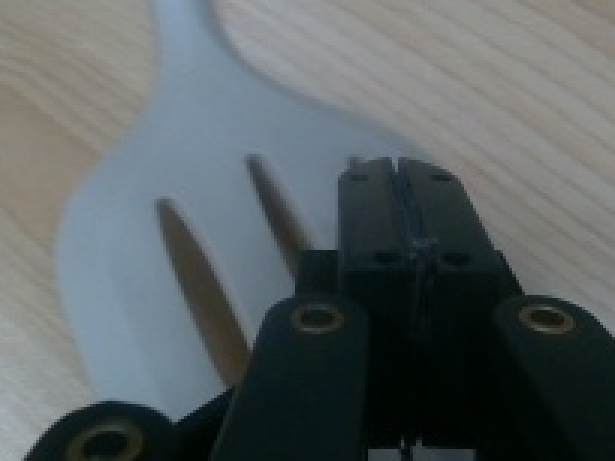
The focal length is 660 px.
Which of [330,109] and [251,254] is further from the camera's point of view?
[330,109]

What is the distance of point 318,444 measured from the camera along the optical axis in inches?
2.21

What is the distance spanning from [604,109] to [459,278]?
0.093 m

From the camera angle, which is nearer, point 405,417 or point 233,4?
point 405,417

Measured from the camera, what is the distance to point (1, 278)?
0.137 m

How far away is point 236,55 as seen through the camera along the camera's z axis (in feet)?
0.509

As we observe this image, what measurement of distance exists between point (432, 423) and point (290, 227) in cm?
5.4

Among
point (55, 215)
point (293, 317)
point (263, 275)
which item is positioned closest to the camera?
point (293, 317)

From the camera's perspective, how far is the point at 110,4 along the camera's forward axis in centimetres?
16.2

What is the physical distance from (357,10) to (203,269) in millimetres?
79

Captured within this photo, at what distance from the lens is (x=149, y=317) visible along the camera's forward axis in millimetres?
133

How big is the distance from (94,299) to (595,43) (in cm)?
12.9

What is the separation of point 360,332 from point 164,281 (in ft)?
0.240

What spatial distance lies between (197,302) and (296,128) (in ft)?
0.155

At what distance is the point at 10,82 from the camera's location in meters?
0.154

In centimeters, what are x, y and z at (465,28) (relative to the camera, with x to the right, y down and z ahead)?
(3.9, -5.0, 15.7)

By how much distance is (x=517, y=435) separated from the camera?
68mm

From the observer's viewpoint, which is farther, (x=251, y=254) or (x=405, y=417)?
(x=251, y=254)

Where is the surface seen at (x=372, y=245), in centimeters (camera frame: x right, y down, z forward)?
(0.8, 0.2, 8.4)

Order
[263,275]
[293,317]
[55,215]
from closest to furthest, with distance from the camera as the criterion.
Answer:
[293,317] → [263,275] → [55,215]

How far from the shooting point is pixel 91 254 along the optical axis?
13.8cm

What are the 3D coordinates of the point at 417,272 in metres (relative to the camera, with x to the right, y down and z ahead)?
(0.013, 0.005, 0.080)

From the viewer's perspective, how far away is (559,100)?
5.87 inches
